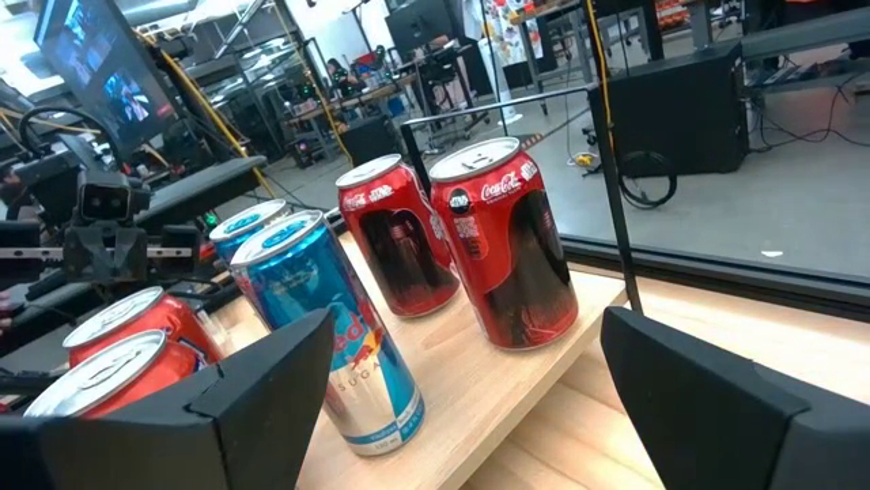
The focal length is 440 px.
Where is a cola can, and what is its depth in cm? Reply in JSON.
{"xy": [491, 203], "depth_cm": 23.4}
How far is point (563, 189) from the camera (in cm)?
276.5
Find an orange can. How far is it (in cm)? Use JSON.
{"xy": [143, 362], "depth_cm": 18.0}
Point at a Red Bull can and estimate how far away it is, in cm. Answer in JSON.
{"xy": [294, 274], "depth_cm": 20.5}
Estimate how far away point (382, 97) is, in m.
4.49
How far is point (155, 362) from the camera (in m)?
0.18
